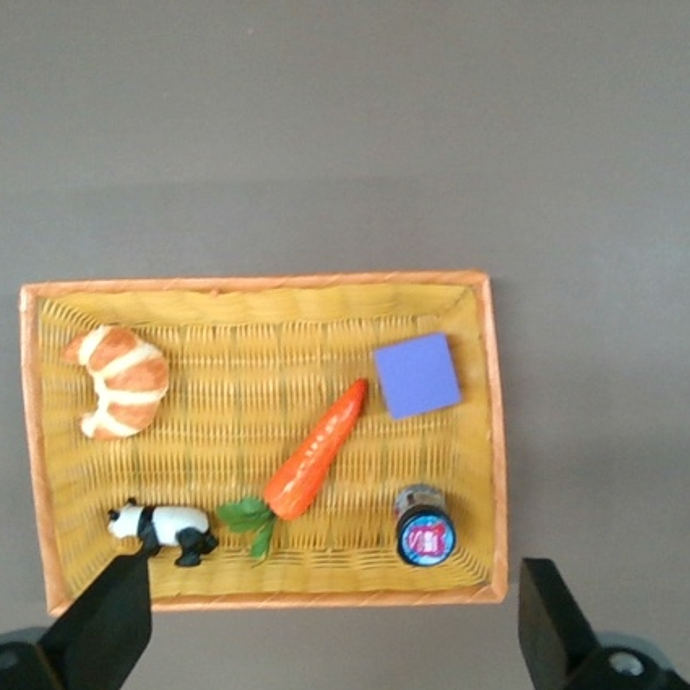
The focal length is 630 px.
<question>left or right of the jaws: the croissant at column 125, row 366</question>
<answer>Left.</answer>
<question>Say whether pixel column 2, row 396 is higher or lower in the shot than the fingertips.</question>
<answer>Higher.</answer>
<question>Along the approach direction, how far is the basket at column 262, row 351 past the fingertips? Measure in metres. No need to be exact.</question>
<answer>0.42 m.</answer>
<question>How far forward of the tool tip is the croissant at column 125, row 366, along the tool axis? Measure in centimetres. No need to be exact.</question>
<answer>37 cm.</answer>
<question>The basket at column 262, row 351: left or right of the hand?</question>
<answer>Left.</answer>
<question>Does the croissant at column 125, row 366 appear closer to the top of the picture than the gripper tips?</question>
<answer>Yes.</answer>
